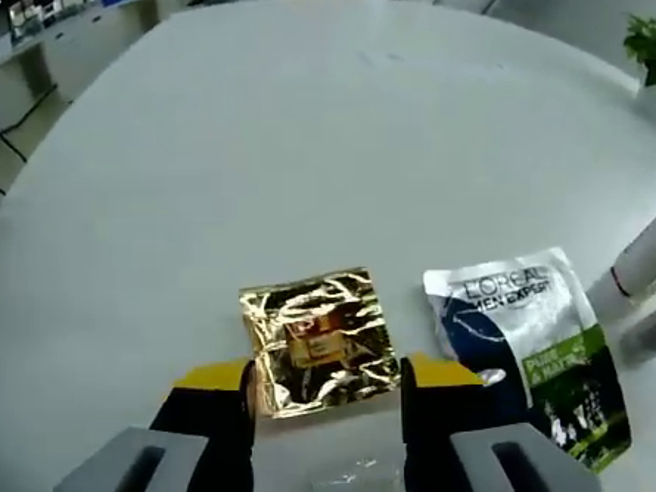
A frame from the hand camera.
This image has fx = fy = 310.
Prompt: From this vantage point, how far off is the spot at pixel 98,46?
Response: Estimated at 143.3 centimetres.

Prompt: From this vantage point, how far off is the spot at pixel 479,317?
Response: Estimated at 15.3 centimetres.

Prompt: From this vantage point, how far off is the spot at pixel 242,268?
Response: Estimated at 17.1 centimetres.

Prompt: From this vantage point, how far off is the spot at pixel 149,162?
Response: Estimated at 22.5 centimetres.

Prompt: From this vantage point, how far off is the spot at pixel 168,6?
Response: Estimated at 187.0 centimetres.

